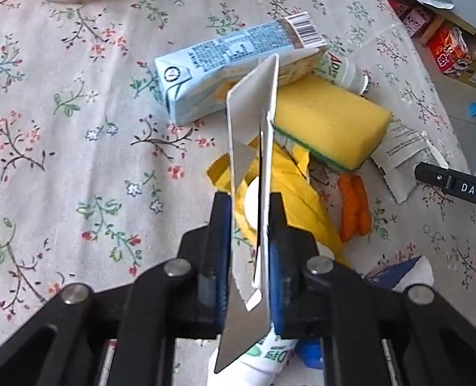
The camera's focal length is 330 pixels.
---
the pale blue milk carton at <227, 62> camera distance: 0.193m
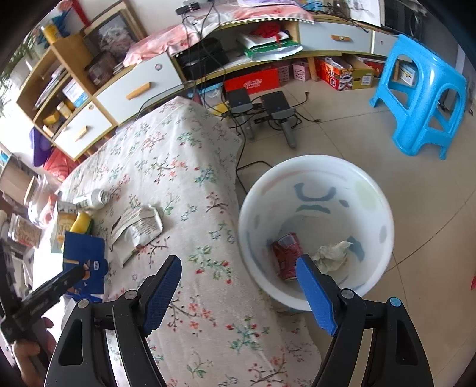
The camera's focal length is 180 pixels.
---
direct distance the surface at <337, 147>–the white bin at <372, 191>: 0.478m
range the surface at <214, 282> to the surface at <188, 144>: 0.210m
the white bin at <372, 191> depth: 0.182m
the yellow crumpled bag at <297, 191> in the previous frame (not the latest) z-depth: 0.231m
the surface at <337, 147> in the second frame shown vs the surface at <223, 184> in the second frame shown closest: the surface at <223, 184> in the second frame shown
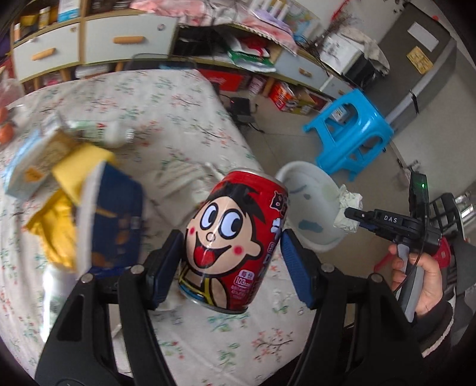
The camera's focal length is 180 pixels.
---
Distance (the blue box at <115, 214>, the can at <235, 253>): 0.111m
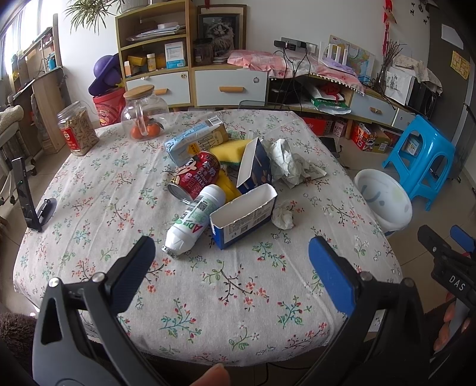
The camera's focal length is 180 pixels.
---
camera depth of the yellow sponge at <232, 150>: 0.299m
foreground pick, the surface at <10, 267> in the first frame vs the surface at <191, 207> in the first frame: the surface at <10, 267> in the first frame
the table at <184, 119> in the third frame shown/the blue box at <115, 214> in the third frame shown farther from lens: the table
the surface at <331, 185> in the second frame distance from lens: 0.251m
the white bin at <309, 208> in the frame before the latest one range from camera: 0.435m
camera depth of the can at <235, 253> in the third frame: 0.089m
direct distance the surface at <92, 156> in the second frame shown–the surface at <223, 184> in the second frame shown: 0.403m
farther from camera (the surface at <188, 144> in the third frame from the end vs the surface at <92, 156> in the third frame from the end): the surface at <92, 156> in the third frame from the end
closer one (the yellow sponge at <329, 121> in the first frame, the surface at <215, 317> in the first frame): the surface at <215, 317> in the first frame
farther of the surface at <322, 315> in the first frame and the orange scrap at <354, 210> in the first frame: the orange scrap at <354, 210> in the first frame
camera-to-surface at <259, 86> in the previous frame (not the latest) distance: 1.010m
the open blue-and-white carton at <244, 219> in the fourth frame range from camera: 0.209m
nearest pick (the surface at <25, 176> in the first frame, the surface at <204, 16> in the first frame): the surface at <25, 176> in the first frame
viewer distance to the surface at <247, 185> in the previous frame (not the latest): 0.102m
